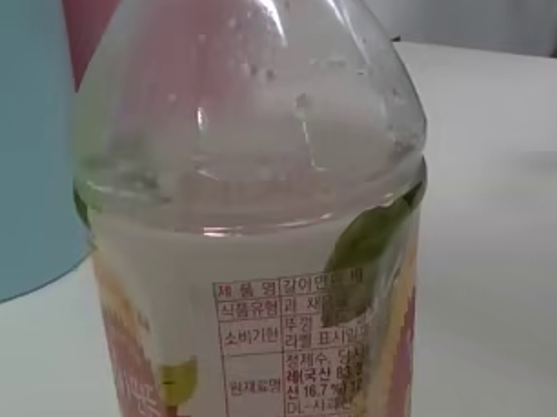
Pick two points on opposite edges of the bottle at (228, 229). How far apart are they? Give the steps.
Actual size ≈ 5.9 cm
Opposite edges: (90, 229), (415, 229)
Size in pixels = 415 - 90 = 325 px
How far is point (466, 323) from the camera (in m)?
0.350
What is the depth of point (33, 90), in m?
0.353
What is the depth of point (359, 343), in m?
0.129
